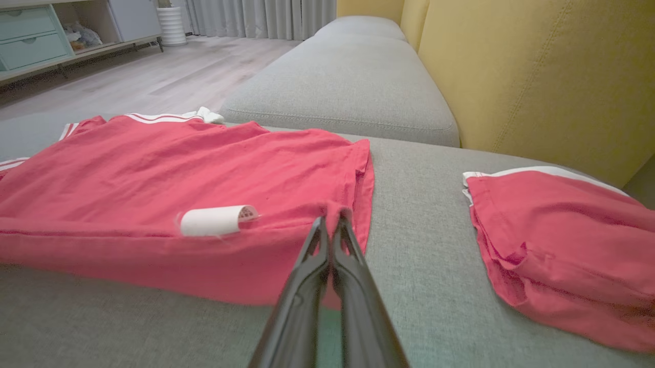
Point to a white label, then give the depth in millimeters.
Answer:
(212, 221), 138 millimeters

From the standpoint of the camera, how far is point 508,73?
0.424 metres

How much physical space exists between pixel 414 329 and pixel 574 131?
18.90 inches

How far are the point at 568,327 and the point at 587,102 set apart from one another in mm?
410

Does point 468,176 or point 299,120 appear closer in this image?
point 468,176

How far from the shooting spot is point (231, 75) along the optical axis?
190.6cm

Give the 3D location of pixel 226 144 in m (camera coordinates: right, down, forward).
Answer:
(-0.124, -0.074, 0.308)

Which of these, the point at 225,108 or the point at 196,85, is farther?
the point at 196,85

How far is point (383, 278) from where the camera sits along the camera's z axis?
18.3 cm

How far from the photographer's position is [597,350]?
0.152 metres

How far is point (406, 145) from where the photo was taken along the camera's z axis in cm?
36.1

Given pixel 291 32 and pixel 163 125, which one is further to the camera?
pixel 291 32

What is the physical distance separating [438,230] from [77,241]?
26.2 centimetres

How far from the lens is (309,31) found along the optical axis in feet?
10.242

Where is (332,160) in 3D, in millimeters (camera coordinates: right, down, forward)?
(5, -49, 280)

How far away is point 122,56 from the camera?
2355mm

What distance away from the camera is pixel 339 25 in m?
1.523

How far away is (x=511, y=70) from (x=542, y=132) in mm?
118
